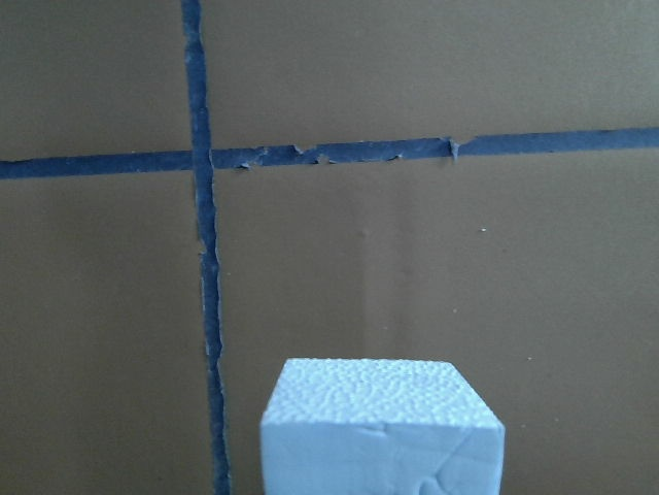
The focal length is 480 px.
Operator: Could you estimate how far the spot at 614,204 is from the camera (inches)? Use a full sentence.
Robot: The camera is separated from the spot at 614,204 by 9.4 inches.
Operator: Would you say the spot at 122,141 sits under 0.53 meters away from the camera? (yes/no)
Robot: yes
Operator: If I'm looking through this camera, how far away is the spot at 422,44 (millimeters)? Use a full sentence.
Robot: Relative to the camera, the spot at 422,44 sits at a depth of 235 millimeters.
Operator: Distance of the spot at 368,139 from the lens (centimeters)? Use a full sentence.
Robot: The spot at 368,139 appears at a camera distance of 23.8 centimeters.
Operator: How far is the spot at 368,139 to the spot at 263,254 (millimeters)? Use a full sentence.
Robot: As the crow flies, the spot at 368,139 to the spot at 263,254 is 78 millimeters.
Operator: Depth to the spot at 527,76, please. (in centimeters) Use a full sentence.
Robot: The range from the camera to the spot at 527,76 is 23.6 centimeters.
